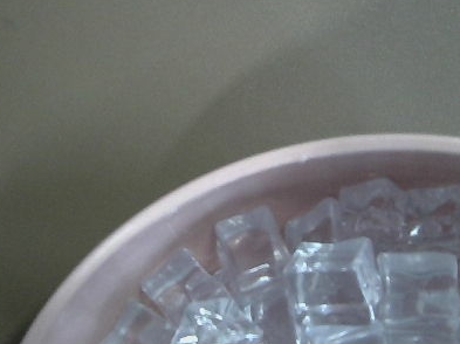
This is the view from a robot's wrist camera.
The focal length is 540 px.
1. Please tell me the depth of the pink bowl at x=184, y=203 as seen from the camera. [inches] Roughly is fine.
Looks like 5 inches.
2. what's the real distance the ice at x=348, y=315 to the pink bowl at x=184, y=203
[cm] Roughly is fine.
That's roughly 7 centimeters.
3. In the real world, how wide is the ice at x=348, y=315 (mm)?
Roughly 28 millimeters.
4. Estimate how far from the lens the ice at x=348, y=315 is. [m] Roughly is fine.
It's roughly 0.16 meters from the lens.
